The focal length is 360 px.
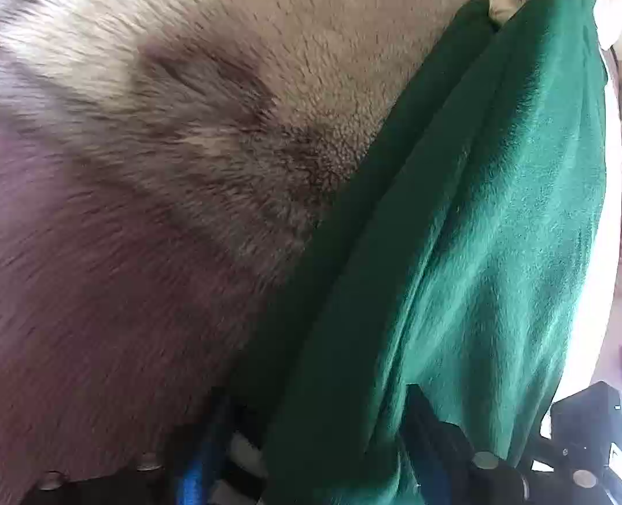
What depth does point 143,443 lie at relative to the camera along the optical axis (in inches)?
3.92

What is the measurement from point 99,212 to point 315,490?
103 millimetres

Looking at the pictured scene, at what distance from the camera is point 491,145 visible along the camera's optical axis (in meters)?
0.113

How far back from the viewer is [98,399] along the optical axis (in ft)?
0.304

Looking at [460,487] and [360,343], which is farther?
[360,343]

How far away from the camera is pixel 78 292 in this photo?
91 mm

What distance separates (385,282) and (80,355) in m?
0.094

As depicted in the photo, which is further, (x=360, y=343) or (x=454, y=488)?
(x=360, y=343)

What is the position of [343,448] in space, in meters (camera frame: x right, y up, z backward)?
(0.009, -0.054, -0.089)

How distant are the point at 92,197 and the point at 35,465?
0.088 metres

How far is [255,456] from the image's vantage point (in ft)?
0.341

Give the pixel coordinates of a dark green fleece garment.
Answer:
(475, 228)

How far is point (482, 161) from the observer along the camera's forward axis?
11.1cm

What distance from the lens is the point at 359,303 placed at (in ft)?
0.334

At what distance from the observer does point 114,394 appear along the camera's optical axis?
96 millimetres

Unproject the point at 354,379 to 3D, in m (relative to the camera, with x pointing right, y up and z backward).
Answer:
(0.012, -0.035, -0.094)

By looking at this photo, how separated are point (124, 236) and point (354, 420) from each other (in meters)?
0.086
